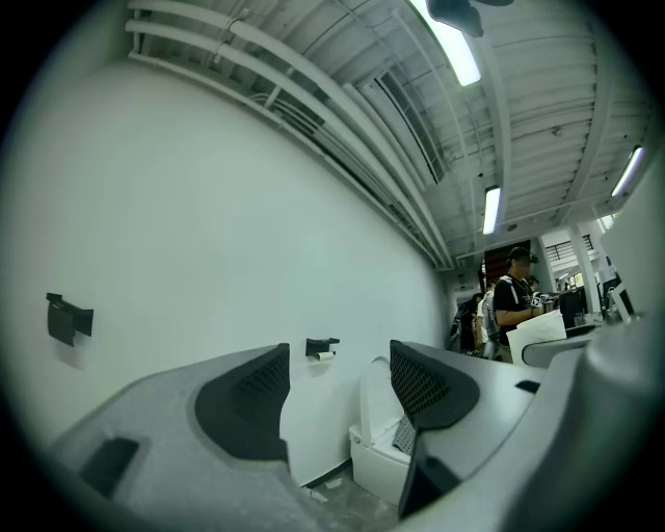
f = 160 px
From this vantage point, how far off is the point at x=453, y=275? -> 439.5cm.
distance from the holder at x=323, y=346 to the point at x=247, y=295? -> 48.2cm.
closest to cam between the holder at x=323, y=346 and the point at x=247, y=295? -> The point at x=247, y=295.
i need the depth for the point at x=419, y=274 -> 256.8cm.
